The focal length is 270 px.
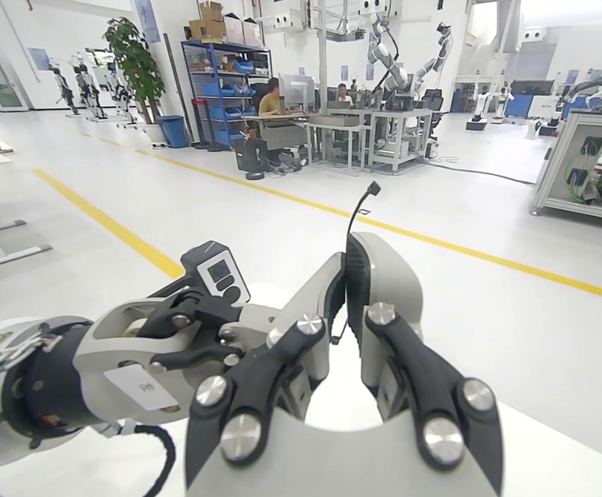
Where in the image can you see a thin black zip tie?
[359,212]

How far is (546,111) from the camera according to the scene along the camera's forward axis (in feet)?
18.468

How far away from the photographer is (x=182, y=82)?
5124mm

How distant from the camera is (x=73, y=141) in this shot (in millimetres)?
5882

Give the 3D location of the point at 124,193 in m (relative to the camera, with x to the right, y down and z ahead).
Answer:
(-1.953, -0.630, 3.413)

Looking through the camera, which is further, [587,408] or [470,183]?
[470,183]

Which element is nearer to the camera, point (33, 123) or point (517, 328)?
point (517, 328)

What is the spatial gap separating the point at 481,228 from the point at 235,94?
4649 mm

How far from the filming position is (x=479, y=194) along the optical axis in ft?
9.466

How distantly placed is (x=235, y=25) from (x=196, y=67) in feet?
3.124

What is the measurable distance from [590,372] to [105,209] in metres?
3.895

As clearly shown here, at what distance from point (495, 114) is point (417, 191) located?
242.86 inches

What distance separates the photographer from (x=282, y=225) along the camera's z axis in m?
2.494

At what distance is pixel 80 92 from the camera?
709.4cm

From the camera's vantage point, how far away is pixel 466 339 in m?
1.218

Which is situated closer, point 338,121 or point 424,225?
point 424,225

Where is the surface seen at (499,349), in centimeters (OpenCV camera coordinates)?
(97.1, 49.3, 114.3)

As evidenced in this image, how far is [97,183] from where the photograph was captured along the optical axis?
145.81 inches
